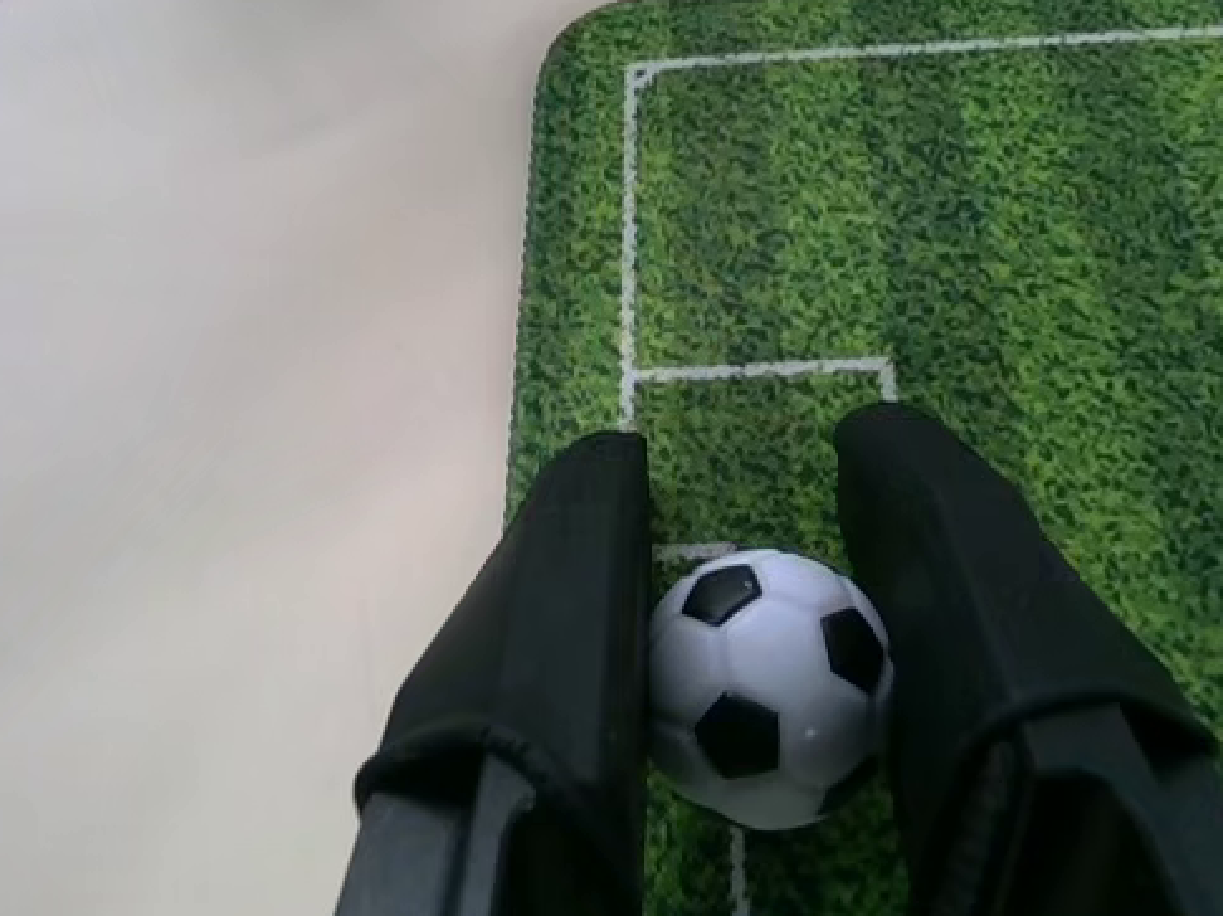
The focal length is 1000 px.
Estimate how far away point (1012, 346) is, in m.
0.114
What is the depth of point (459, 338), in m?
0.121
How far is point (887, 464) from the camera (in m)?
0.082
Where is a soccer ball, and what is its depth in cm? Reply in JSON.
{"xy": [768, 685], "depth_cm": 7.4}
